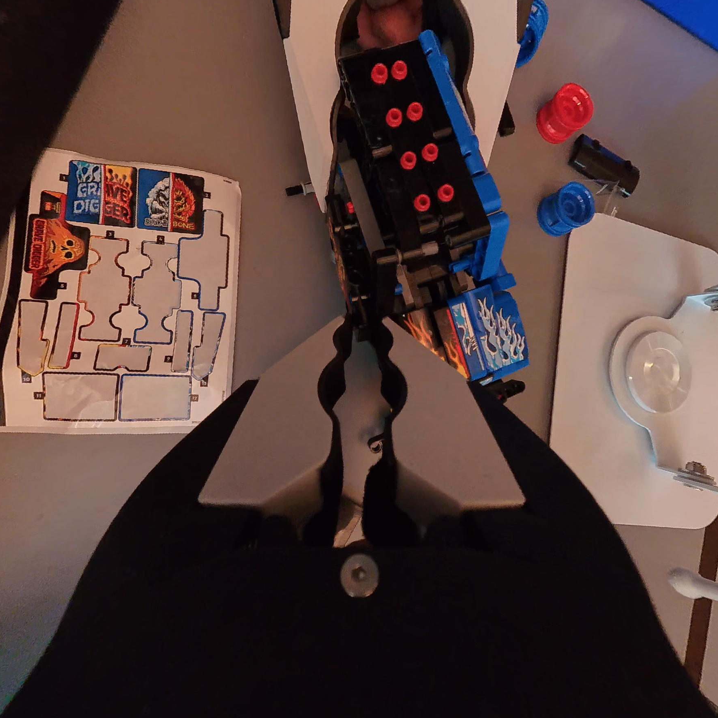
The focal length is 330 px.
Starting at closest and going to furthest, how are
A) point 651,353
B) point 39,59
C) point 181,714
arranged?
point 181,714 < point 39,59 < point 651,353

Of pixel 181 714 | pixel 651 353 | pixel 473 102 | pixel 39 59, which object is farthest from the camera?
pixel 651 353

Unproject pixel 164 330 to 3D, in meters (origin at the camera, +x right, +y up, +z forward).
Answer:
(-0.105, 0.015, 0.179)

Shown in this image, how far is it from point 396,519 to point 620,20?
428mm

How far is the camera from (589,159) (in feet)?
0.776

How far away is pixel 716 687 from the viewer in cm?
25.8

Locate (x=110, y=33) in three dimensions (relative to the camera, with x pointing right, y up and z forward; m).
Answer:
(-0.136, 0.178, 0.177)

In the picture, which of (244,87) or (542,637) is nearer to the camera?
(542,637)

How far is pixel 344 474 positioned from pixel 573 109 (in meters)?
0.301

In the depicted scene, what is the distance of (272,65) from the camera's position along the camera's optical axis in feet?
0.642

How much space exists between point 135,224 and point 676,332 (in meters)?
0.380

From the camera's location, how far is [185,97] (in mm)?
184

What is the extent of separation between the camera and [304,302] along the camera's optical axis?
197 millimetres

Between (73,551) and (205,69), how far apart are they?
0.882ft

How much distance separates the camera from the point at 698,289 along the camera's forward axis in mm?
265

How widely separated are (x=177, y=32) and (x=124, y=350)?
0.184 m

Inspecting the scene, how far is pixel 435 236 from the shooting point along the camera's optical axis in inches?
4.99

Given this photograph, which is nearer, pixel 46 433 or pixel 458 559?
pixel 458 559

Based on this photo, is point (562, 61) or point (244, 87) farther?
point (562, 61)

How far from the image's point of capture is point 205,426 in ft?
0.264

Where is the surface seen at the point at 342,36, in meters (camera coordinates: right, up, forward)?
(-0.007, 0.134, 0.132)

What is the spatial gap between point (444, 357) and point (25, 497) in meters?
0.211

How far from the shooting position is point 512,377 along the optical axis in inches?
8.88
